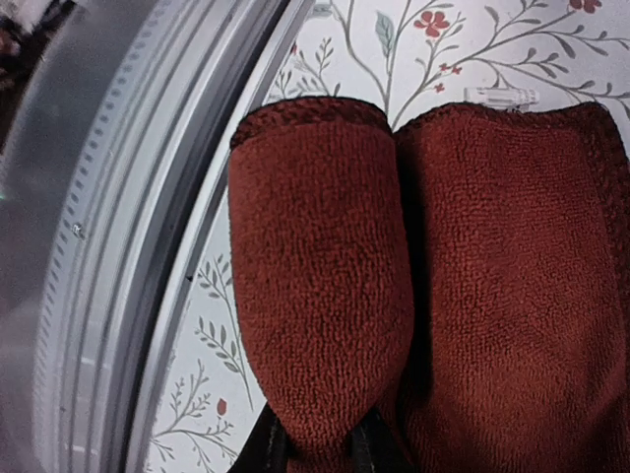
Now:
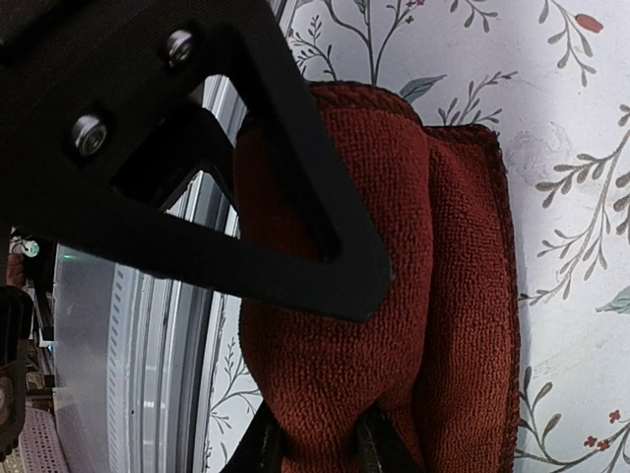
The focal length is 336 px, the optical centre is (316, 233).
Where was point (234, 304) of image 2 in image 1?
[186, 346]
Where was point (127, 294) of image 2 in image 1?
[63, 288]
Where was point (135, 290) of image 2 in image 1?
[72, 288]
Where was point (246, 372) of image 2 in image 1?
[196, 415]
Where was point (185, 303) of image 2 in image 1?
[128, 321]
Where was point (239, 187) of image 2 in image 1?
moved
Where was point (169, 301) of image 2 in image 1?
[111, 314]
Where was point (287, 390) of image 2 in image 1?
moved
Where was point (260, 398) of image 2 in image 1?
[208, 442]
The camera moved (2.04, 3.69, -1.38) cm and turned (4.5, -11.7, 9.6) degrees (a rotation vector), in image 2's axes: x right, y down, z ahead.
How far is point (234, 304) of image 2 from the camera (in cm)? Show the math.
Same point in image 1: (186, 346)
Lens distortion: too large to triangulate
Depth by eye ≈ 16.3 cm
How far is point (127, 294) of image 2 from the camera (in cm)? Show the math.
Same point in image 1: (63, 288)
Lens distortion: too large to triangulate
Depth by eye ≈ 24.9 cm
